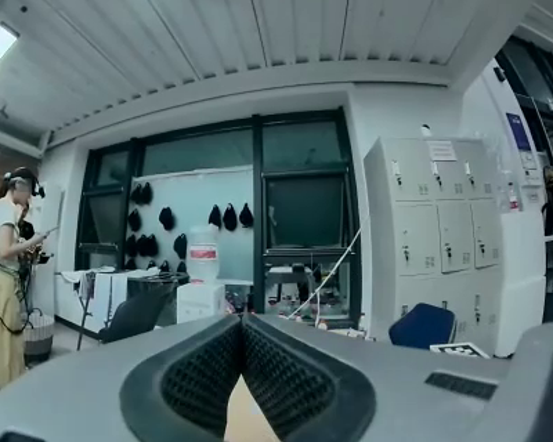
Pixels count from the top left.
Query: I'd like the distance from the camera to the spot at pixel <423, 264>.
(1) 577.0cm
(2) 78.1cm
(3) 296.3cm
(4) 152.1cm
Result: 4
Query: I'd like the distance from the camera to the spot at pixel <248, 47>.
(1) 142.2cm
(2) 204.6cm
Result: 2
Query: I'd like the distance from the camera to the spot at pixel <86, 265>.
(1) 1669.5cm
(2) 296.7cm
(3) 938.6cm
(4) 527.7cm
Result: 2
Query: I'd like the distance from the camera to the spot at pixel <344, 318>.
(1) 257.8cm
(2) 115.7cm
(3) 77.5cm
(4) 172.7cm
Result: 1
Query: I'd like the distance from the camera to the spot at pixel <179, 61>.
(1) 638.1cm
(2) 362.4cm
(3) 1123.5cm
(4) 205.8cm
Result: 4
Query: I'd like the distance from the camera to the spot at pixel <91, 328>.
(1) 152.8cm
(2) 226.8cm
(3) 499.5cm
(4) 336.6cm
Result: 2
